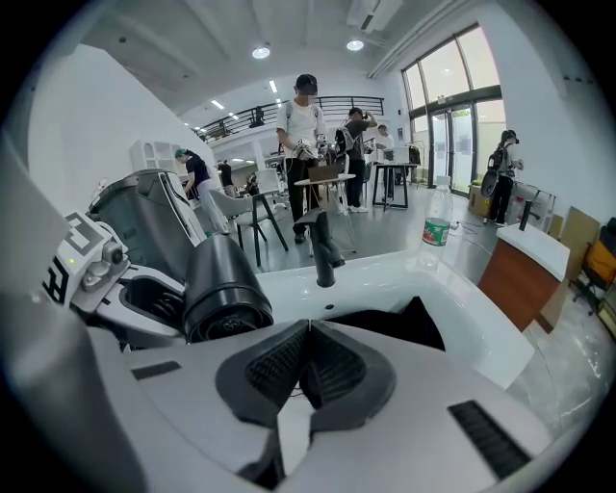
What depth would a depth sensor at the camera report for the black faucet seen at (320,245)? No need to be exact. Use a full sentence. In this image, the depth of the black faucet seen at (320,245) is roughly 27 centimeters.
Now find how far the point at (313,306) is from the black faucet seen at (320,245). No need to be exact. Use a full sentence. The real-world distance between the black faucet seen at (320,245) and the point at (313,306) is approximately 14 centimeters.
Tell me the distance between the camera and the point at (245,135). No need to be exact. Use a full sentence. In this image, the depth of the point at (245,135) is roughly 390 centimeters.
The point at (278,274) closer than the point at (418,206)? Yes
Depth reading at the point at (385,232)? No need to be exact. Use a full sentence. The range from the camera to the point at (385,232) is 157 centimeters.
